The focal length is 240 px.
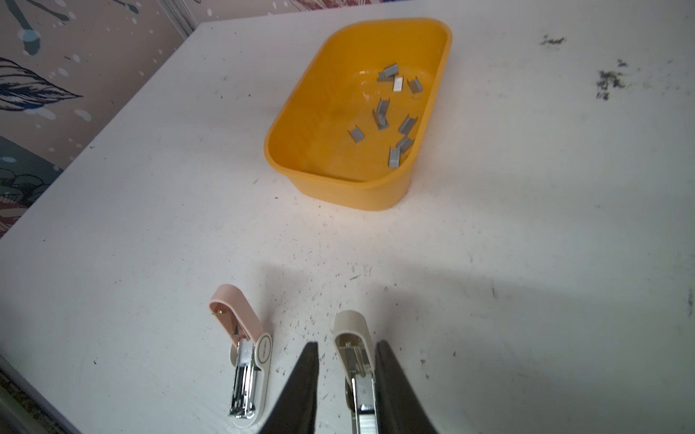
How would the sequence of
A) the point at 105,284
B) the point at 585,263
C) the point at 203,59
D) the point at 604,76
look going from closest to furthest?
the point at 585,263 < the point at 604,76 < the point at 105,284 < the point at 203,59

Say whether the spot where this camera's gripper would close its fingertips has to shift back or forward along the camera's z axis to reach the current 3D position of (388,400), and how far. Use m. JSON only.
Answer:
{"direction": "back", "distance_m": 0.028}

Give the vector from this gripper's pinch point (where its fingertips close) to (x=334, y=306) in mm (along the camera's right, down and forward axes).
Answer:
(-11, 33, 137)

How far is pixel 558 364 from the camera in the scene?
0.18 meters

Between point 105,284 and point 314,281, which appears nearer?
point 314,281

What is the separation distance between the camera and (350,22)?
47.1cm

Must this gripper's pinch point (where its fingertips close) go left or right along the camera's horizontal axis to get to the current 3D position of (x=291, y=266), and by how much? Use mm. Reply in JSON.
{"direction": "left", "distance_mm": 58}

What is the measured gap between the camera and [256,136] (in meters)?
0.38

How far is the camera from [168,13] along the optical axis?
0.64 meters

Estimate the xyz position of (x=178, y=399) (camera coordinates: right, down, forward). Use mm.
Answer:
(-156, 162, 226)

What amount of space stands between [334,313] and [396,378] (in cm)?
16.4

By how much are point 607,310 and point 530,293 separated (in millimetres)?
50

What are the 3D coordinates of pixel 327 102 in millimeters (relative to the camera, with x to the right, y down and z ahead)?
(-27, -150, 353)

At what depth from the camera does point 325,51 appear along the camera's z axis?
32.9cm

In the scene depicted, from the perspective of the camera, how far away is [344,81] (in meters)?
0.37

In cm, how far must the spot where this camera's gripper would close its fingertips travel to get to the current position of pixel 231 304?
12.5

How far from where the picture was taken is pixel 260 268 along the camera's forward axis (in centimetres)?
26.8

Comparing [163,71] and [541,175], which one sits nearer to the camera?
[541,175]

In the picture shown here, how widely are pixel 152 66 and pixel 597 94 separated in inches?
34.93

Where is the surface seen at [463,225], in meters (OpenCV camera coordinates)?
(0.114, 0.011, 0.239)

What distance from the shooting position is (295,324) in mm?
232

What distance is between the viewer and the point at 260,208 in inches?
12.11

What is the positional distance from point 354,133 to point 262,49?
13.28 inches

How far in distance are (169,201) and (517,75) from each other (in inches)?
19.64

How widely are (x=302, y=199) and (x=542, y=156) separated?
26.5 cm

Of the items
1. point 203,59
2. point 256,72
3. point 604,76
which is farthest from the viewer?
point 203,59

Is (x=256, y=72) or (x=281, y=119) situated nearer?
(x=281, y=119)
